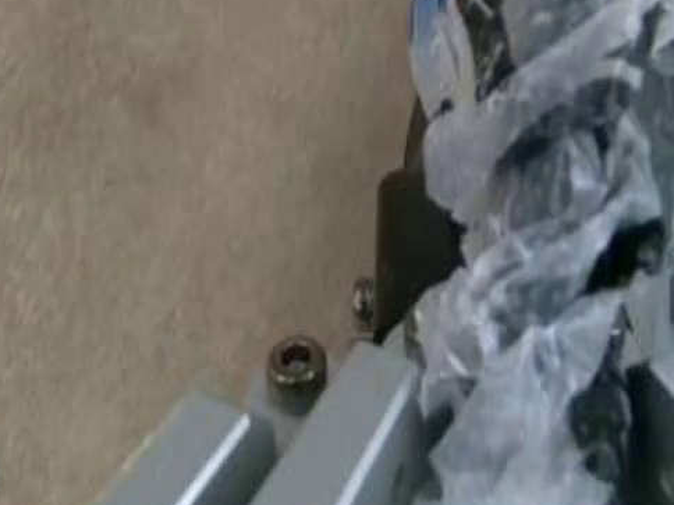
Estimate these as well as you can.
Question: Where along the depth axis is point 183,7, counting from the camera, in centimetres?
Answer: 39.8 centimetres.

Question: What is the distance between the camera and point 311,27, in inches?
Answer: 16.4 inches.

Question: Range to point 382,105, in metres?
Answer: 0.430 metres.

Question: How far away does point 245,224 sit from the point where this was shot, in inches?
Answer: 16.0 inches.

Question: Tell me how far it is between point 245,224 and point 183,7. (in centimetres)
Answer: 10.3 centimetres.

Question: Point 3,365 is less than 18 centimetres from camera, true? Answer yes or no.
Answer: No.

